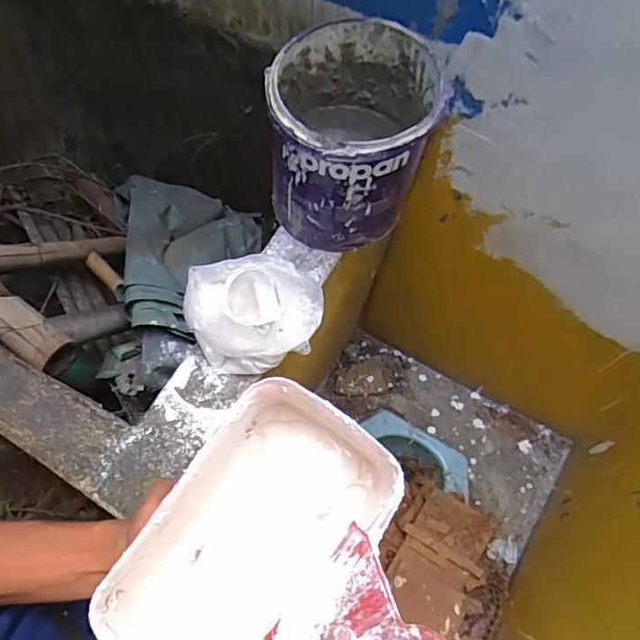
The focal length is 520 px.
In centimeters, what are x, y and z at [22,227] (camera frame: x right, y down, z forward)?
(-68.9, -21.0, 115.3)

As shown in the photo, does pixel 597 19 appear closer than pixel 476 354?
Yes

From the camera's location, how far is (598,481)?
1183 millimetres

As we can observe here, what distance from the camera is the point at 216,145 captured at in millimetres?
1169

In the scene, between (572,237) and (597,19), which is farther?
(572,237)

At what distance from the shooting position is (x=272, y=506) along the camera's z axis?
1.161 feet

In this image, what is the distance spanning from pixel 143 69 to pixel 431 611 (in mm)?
1322

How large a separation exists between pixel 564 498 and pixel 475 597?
308 millimetres

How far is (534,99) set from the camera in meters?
0.782

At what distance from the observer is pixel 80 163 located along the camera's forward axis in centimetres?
132.8

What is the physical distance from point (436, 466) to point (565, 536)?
1.016 ft

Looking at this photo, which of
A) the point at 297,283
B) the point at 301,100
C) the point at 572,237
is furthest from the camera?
the point at 572,237

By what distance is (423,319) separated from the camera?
4.516 ft

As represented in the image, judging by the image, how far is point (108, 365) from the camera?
99.6 centimetres

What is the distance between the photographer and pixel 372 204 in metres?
0.652

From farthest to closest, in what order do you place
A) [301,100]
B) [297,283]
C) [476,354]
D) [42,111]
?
[476,354] > [42,111] > [301,100] > [297,283]

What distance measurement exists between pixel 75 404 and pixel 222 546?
0.364 m

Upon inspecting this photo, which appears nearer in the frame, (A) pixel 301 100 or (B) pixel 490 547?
(A) pixel 301 100

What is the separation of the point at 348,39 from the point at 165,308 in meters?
0.502

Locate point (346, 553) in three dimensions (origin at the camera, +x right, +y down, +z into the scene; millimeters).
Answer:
(14, 134, 284)

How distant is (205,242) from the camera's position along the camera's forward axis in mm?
1107

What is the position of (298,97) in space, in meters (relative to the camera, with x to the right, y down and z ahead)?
(-0.034, -0.271, 0.696)

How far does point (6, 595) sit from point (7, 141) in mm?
1223
